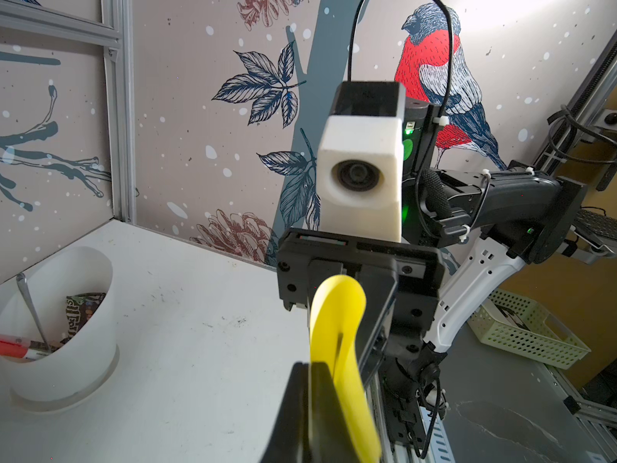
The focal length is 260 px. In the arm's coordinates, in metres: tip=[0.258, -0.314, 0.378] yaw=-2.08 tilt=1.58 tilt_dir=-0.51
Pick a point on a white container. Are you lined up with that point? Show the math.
White container: at (78, 271)
Where the gripper would land if lowered straight down: below the picture
Gap right in the picture ≈ -0.293 m
Gap up in the picture ≈ 0.244 m
Picture right, in the arm's axes = (cos(yaw), sin(yaw)) = (cos(-2.08), sin(-2.08)) = (-0.487, -0.873)
Picture up, in the arm's axes = (-sin(yaw), cos(yaw)) = (0.873, -0.487)
Move = gap right * picture right + gap up * picture up = -0.293 * (-0.487, -0.873) + 0.244 * (0.873, -0.487) = (0.356, 0.137) m
Goal = tip + move = (0.258, -0.314) + (0.356, 0.137) = (0.614, -0.177) m
Length of the move = sqrt(0.356^2 + 0.137^2) = 0.381 m
Lined up (within 0.02 m)? 0.381 >= 0.02, so no
